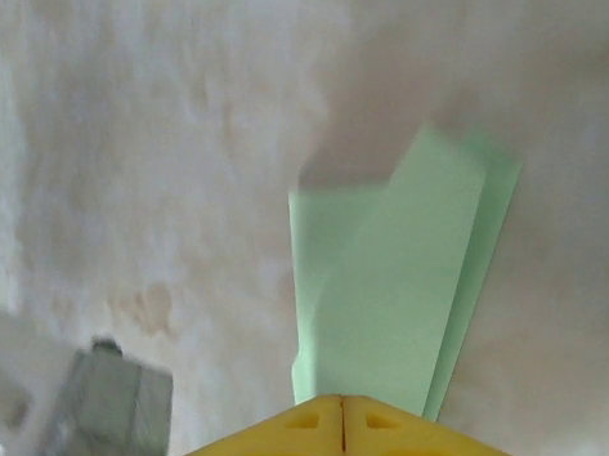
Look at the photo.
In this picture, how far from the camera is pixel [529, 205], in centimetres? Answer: 11.4 centimetres.
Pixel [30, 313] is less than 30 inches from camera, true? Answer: Yes.
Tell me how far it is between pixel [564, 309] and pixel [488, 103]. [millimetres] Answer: 51 millimetres.
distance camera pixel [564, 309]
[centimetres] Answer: 10.9 centimetres.
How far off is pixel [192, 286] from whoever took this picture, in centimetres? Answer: 22.6 centimetres.
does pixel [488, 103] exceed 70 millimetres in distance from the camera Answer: Yes.
